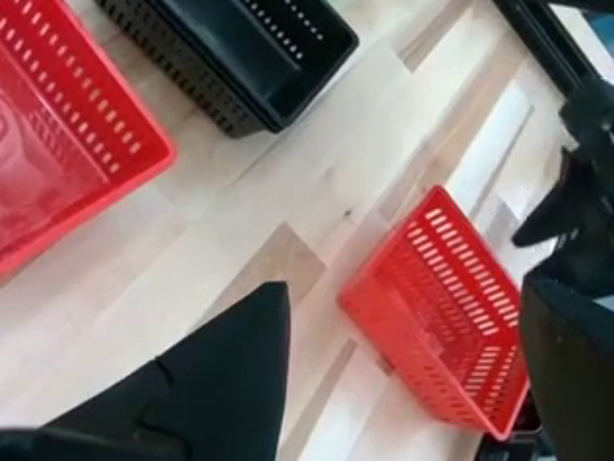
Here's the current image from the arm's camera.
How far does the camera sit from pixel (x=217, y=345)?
0.080 metres.
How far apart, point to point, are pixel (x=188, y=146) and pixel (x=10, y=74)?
0.112 metres.
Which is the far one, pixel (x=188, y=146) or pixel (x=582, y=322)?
Pixel (x=188, y=146).
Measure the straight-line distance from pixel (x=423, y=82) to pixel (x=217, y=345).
0.552 metres.
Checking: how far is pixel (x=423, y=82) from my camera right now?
0.595 metres.
